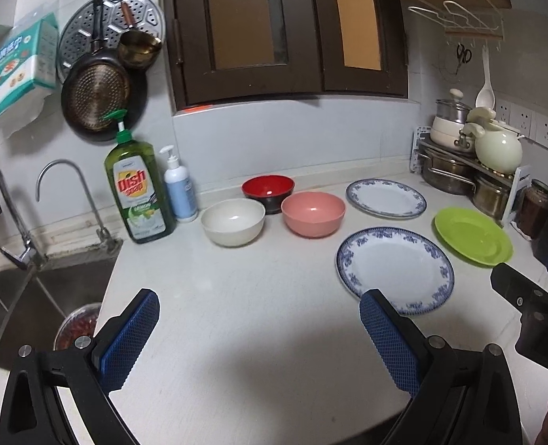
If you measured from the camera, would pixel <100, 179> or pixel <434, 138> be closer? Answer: Pixel <100, 179> sits closer.
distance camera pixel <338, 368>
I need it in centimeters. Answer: Depth: 24.3 centimetres.
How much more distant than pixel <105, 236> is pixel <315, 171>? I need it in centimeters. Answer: Something like 17.5 centimetres.
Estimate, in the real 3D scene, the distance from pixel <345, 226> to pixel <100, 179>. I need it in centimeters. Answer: It comes to 59.5 centimetres.
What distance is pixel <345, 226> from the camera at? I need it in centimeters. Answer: Maybe 49.8 centimetres.
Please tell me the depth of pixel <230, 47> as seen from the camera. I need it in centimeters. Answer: 49.0 centimetres, roughly.
